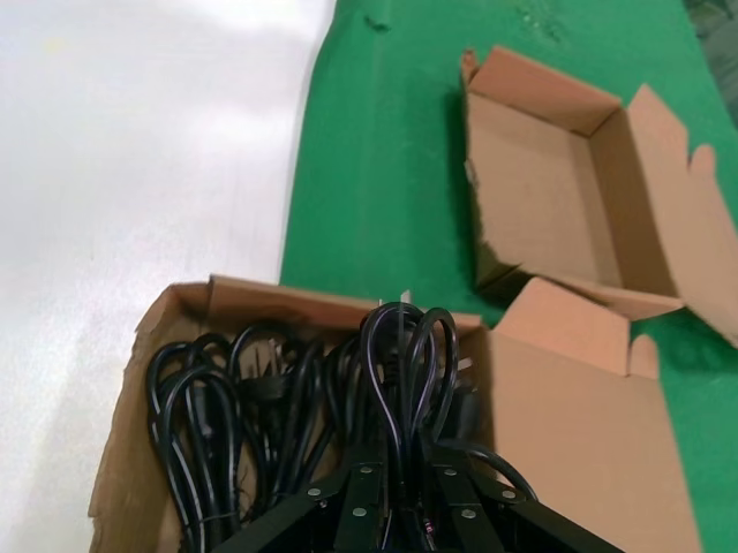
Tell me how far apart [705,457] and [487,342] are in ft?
0.902

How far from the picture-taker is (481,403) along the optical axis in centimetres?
29.1

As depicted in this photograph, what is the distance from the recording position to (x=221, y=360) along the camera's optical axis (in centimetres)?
28.3

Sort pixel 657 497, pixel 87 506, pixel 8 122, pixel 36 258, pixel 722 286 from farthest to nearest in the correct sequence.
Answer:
pixel 722 286 → pixel 657 497 → pixel 8 122 → pixel 36 258 → pixel 87 506

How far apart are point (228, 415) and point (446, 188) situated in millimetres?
280

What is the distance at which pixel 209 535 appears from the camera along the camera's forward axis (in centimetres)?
22.0

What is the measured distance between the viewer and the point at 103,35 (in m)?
0.355

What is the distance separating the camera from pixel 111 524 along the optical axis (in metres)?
0.199

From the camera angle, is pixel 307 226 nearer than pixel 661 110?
Yes

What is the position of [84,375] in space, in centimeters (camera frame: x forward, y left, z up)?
(25.9, 16.6, -5.6)

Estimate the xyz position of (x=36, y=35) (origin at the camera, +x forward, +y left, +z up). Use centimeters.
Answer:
(33.4, 25.0, 18.2)

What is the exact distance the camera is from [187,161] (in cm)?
33.8

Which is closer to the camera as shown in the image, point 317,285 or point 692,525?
point 317,285

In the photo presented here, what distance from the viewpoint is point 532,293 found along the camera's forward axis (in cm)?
32.6

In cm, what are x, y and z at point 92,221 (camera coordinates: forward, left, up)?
(29.5, 18.4, 3.8)

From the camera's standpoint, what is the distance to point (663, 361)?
1.440 feet

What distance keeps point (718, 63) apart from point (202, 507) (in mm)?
4031

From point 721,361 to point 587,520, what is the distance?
285mm

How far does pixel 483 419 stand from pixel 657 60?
0.709 meters

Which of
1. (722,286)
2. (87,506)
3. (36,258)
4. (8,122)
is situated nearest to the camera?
(87,506)

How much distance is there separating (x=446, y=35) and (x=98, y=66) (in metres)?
0.366

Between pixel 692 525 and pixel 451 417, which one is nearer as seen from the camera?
pixel 451 417

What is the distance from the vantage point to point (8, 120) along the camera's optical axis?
0.988 feet
